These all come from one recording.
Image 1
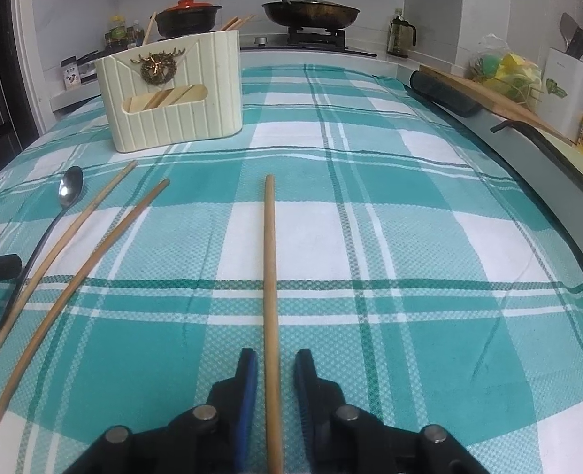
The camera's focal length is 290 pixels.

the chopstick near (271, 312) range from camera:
14 cm
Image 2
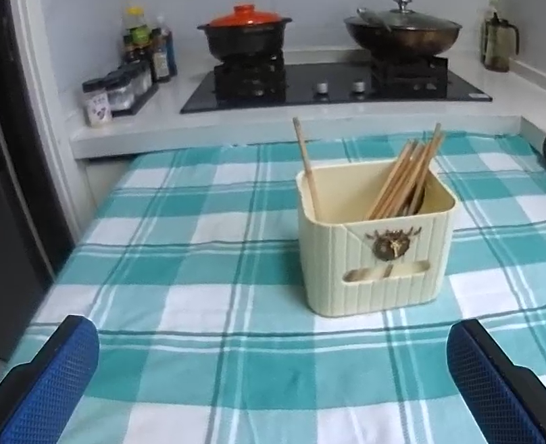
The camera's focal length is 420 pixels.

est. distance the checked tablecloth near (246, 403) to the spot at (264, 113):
64 cm
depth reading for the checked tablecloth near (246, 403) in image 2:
36 cm
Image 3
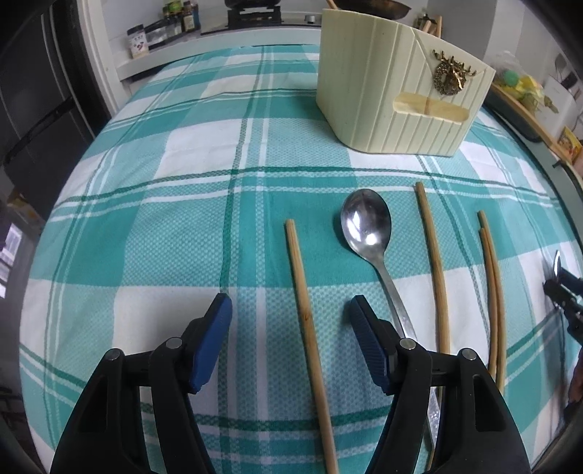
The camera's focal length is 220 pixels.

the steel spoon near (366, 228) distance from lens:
13 cm
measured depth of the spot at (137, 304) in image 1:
14 cm
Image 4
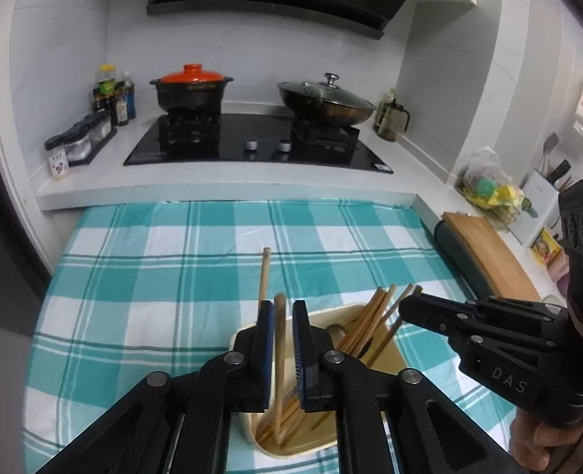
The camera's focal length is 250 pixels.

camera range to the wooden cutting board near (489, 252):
46 cm
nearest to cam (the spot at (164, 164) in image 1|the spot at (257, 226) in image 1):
The spot at (257, 226) in image 1
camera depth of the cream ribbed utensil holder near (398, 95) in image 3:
13 cm
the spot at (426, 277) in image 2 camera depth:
42 cm
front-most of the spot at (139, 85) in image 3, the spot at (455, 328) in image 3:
The spot at (455, 328) in image 3
